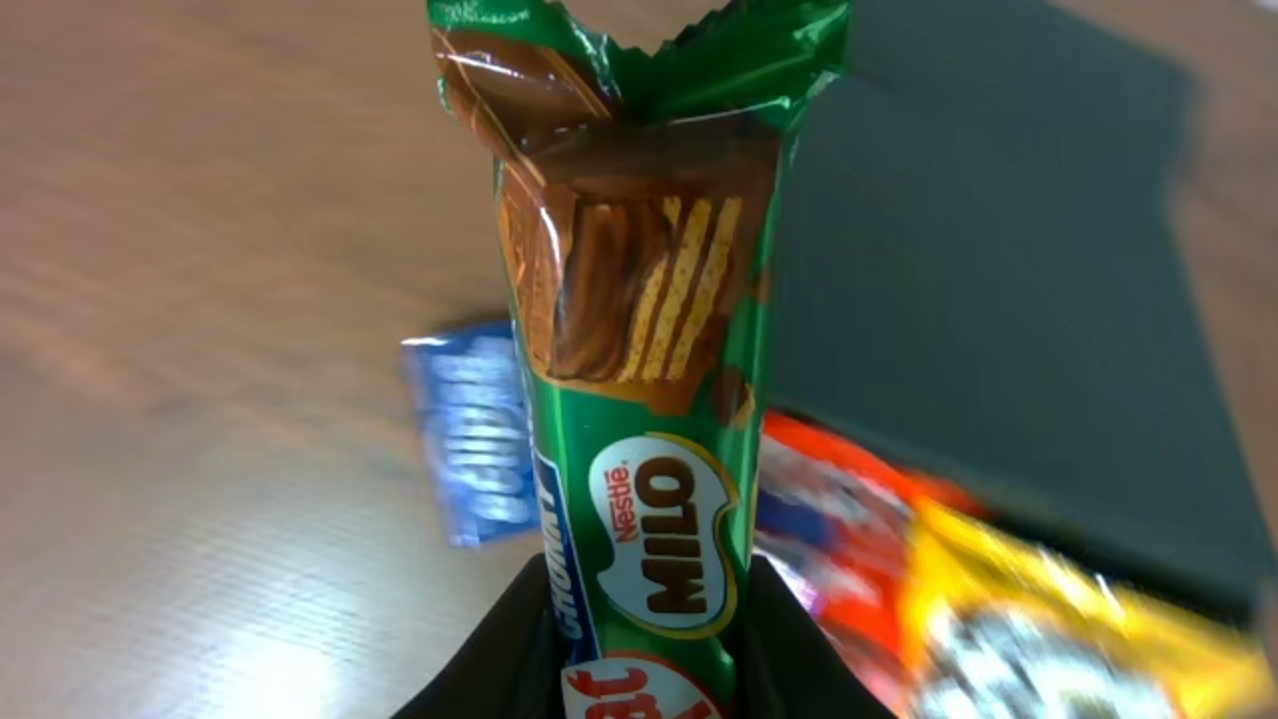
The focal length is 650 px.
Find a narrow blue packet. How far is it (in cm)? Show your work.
Pixel: (464, 362)
Endpoints: (455, 329), (498, 538)
Size in the image = sqrt((498 - 455)^2 + (538 - 329)^2) = 213 px
Actual size: about 8.0 cm
Depth = focal length * actual size / size in the image = 650 * 8.0 / 213 = 24.4 cm
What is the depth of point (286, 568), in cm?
24.3
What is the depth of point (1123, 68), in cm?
31.6
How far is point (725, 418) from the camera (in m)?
0.06
